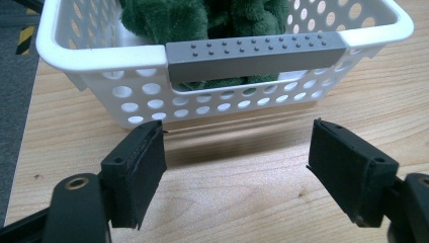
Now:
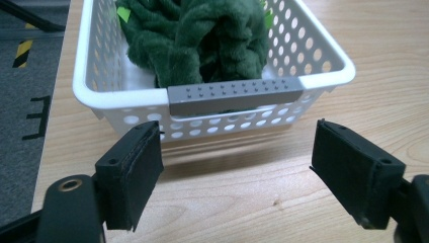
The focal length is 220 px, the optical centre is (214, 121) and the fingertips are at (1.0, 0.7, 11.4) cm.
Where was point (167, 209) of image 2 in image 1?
[171, 201]
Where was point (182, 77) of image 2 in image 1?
[186, 38]
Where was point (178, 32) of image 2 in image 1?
out of view
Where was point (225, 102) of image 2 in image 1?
[243, 64]
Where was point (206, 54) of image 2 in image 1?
[215, 15]
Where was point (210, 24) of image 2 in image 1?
out of view
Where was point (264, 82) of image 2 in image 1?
[294, 38]
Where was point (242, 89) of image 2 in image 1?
[266, 46]
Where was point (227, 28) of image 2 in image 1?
out of view
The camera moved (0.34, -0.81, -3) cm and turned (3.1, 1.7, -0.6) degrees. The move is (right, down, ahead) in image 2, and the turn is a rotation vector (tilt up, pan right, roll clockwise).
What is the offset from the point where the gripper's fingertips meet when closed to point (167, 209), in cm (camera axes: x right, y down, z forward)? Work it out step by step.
Same point in image 1: (171, 201)
Lens distortion: small
Corrected for the turn = (171, 201) rotated by (-3.1, -1.7, 0.6) degrees = (162, 215)
Shift in y = 215 − 209 = 6 px, too small to triangulate
Depth by eye ≈ 15.7 cm
Right of the camera = (x − centre x) × depth ÷ focal length = (167 − 214) × 15.7 ÷ 220 = -3.4 cm
Down from the camera = (y − centre y) × depth ÷ focal length = (209 − 121) × 15.7 ÷ 220 = 6.3 cm
From the fingertips = (right, down, depth) − fingertips = (-3.4, 6.3, 15.7) − (1.0, 0.7, 11.4) = (-4.4, 5.6, 4.3) cm
Would the fingertips close on that exact spot? no
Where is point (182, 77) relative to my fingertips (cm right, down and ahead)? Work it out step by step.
Same point in image 1: (186, 38)
Lens distortion: small
Corrected for the turn = (186, 38) rotated by (-3.1, -1.7, 0.6) degrees = (181, 51)
Shift in y = 51 − 77 = -26 px
Pixels from centre = 51 − 121 = -70 px
Depth = (focal length × move down − pixels from centre × move ahead) ÷ shift = (220 × (-0.81) − (-70) × (-3)) ÷ (-26) = (-178.2 − 210) ÷ (-26) = -388.2 ÷ (-26) = 14.9 cm
Right of the camera = (x − centre x) × depth ÷ focal length = (182 − 214) × 14.9 ÷ 220 = -2.2 cm
Down from the camera = (y − centre y) × depth ÷ focal length = (77 − 121) × 14.9 ÷ 220 = -3.0 cm
From the fingertips = (right, down, depth) − fingertips = (-2.2, -3.0, 14.9) − (1.0, 0.7, 11.4) = (-3.2, -3.7, 3.5) cm
Would the fingertips close on that exact spot? no
